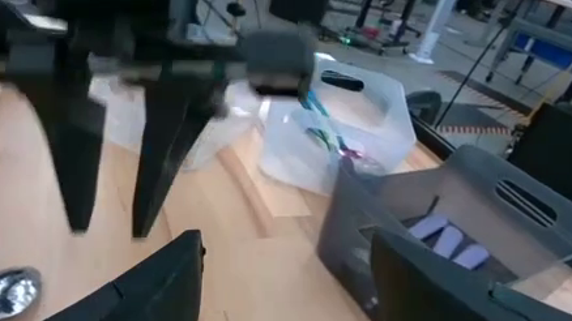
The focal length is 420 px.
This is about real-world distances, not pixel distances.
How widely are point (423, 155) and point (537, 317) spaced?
53.6cm

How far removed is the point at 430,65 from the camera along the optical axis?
14.566ft

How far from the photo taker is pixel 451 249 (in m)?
0.40

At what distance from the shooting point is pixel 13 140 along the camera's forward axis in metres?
0.36

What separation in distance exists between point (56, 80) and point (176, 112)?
2.13 inches

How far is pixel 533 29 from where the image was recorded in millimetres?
3968

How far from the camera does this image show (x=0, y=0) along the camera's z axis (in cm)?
45.8

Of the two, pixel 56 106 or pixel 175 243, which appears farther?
pixel 56 106

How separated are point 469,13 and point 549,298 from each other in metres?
5.91

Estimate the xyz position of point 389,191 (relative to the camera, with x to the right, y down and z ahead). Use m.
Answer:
(0.093, 0.028, 0.391)

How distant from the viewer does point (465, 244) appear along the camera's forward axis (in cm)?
41.7

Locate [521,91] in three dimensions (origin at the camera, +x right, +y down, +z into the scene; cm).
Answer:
(221.5, -64.5, 417.8)

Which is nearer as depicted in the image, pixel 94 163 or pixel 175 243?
pixel 175 243

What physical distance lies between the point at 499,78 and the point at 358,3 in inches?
66.65

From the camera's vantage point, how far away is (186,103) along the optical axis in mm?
184

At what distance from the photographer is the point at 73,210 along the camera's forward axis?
0.616 ft

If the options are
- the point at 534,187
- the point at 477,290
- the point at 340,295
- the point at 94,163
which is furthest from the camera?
the point at 534,187

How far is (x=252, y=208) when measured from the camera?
376mm

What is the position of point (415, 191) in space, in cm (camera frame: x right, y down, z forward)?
(12.4, 3.0, 41.8)

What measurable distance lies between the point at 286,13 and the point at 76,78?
14.533 ft

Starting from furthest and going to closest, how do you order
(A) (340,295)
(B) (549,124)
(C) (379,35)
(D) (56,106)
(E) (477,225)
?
1. (C) (379,35)
2. (B) (549,124)
3. (E) (477,225)
4. (A) (340,295)
5. (D) (56,106)

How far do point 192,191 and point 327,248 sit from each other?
0.418 ft

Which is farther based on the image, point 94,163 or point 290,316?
point 290,316
